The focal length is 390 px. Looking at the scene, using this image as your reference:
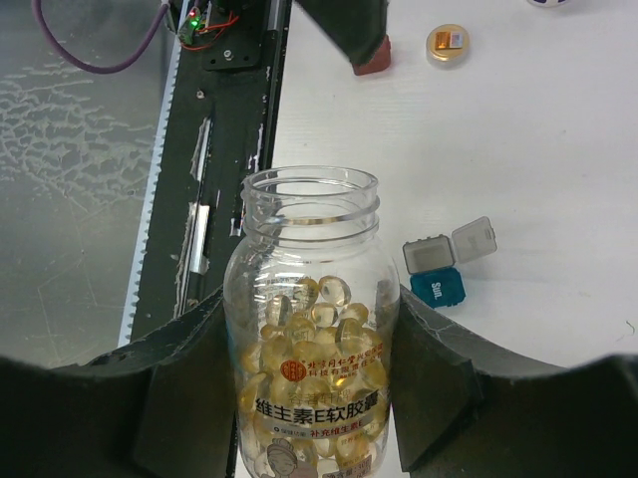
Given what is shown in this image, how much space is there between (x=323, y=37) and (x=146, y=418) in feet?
1.42

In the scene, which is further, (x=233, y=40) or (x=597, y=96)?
(x=233, y=40)

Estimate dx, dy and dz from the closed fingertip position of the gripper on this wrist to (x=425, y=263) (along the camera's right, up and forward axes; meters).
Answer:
(0.088, -0.002, 0.167)

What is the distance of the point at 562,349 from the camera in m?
0.30

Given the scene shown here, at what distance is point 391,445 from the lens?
1.021 feet

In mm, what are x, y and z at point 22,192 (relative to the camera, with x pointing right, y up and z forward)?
(-355, 57, 460)

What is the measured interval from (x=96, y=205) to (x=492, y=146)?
41.5 centimetres

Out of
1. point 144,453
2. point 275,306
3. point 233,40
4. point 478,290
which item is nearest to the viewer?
point 144,453

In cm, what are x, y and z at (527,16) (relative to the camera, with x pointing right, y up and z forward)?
(19.9, 21.3, 36.6)

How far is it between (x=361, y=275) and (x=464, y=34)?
36.7 centimetres

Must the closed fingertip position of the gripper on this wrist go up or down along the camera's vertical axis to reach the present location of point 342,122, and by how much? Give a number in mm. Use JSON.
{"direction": "up", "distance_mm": 134}

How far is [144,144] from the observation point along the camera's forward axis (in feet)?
1.42

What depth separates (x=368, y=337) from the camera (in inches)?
3.70

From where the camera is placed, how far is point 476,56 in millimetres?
369

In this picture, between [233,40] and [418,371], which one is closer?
[418,371]

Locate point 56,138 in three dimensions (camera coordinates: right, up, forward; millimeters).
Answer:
(-319, 123, 468)

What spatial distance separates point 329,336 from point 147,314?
13.57 inches

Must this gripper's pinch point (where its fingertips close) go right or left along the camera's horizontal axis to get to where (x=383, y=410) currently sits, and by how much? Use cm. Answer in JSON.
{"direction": "right", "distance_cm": 2.0}

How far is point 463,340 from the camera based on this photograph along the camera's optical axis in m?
0.09

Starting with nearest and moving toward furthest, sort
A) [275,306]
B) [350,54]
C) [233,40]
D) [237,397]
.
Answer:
[275,306], [237,397], [350,54], [233,40]

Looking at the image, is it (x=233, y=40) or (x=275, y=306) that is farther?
(x=233, y=40)

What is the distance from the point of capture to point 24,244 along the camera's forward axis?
441 millimetres

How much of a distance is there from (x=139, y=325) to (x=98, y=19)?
15.95 inches

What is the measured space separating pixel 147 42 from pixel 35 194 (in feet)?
0.74

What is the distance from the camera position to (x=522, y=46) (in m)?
0.36

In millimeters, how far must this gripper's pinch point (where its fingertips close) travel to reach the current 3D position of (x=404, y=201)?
225

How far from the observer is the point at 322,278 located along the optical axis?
88 mm
